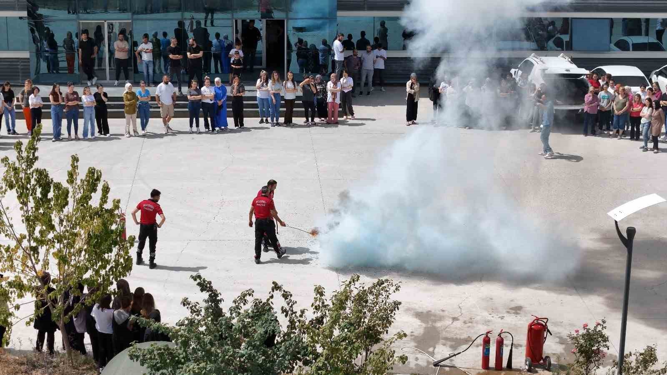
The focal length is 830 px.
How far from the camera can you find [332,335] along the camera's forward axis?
810 cm

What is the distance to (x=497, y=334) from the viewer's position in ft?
38.9

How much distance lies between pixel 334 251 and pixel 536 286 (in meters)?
3.39

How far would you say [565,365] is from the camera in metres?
11.0

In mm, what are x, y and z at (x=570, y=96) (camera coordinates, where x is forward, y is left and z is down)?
(23203, -6649, -2567)

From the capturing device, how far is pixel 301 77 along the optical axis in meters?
26.7

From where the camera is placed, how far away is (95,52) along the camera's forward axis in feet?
86.8

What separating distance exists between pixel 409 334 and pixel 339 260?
2626mm

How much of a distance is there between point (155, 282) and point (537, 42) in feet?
62.7

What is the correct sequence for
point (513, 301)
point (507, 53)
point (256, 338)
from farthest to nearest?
point (507, 53) → point (513, 301) → point (256, 338)

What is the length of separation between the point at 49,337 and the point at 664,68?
21458 mm

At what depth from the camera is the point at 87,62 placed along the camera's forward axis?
26.3 m

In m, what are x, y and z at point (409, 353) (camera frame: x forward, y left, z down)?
(11.30, -1.04, 2.26)

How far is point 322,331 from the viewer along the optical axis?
812 cm

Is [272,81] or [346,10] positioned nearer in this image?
[272,81]

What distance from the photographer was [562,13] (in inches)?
1120

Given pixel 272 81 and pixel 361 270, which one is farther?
pixel 272 81

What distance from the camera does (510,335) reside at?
11.1 m

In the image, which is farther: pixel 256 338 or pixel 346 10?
pixel 346 10

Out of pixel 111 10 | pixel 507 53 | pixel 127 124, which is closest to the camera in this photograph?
pixel 507 53

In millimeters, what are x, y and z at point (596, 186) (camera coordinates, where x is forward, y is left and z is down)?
(18297, -5815, -23)

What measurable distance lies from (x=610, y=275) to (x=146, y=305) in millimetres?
7794

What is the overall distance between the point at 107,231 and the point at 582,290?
24.9ft
